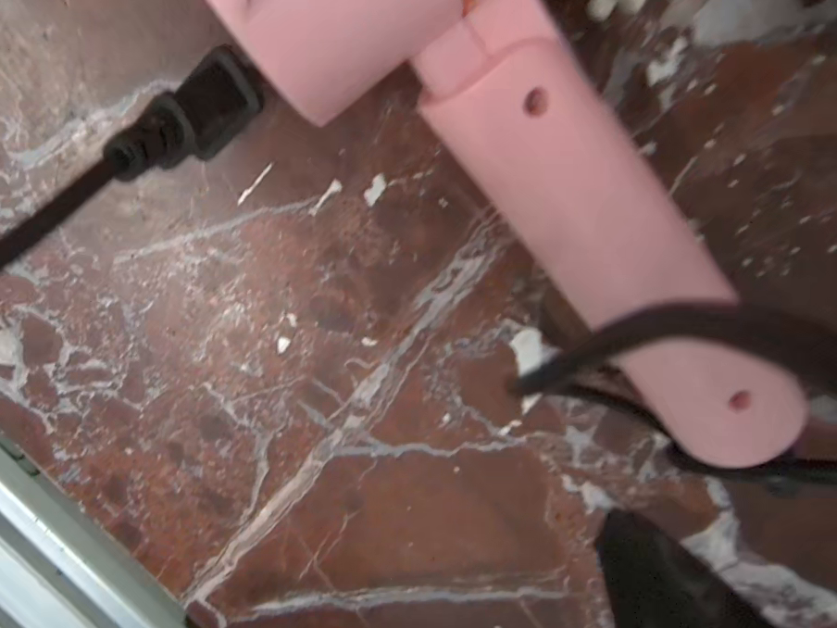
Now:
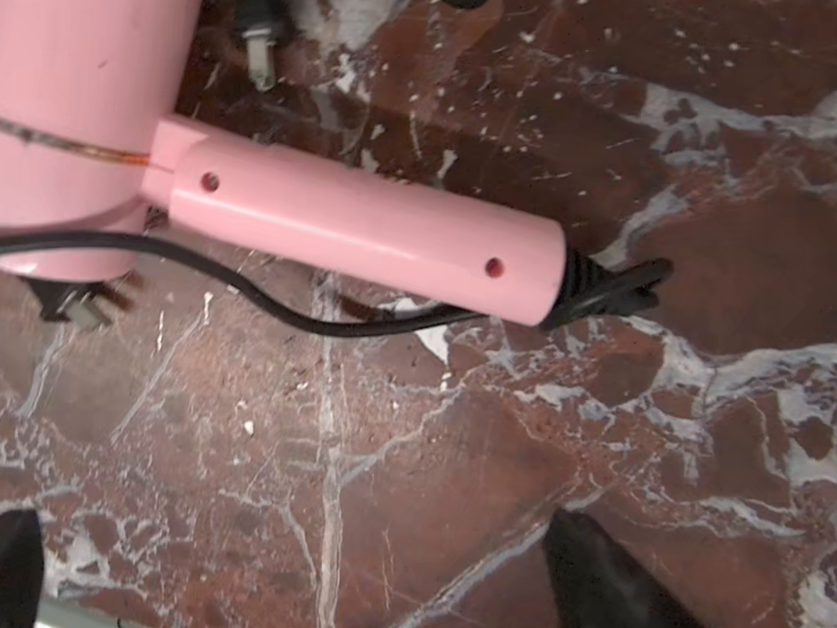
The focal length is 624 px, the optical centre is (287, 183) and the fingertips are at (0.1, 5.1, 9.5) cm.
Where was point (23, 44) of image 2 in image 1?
out of view
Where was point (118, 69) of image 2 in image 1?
out of view
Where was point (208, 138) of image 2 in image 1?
[555, 43]
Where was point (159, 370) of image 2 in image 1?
[223, 225]
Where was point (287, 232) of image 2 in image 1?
[555, 216]
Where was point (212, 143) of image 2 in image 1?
[557, 52]
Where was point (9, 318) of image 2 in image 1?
[73, 38]
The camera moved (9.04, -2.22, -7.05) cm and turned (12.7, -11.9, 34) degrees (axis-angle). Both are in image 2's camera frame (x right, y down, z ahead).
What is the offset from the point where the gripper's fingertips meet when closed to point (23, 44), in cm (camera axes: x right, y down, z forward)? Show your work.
Same point in image 1: out of view, so can't triangulate
Depth ≈ 17.8 cm
Right of the camera ≈ -7.5 cm
Down from the camera ≈ -3.7 cm
Offset = (right, down, depth) - fingertips = (-7.5, -3.7, 17.8) - (0.1, 5.1, 9.5) = (-7.6, -8.8, 8.3) cm
Between the fingers? no
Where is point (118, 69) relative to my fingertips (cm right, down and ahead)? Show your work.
Same point in image 1: out of view, so can't triangulate
Depth ≈ 18.4 cm
Right of the camera ≈ -5.0 cm
Down from the camera ≈ -3.1 cm
Offset = (right, down, depth) - fingertips = (-5.0, -3.1, 18.4) - (0.1, 5.1, 9.5) = (-5.1, -8.2, 8.9) cm
Between the fingers? no
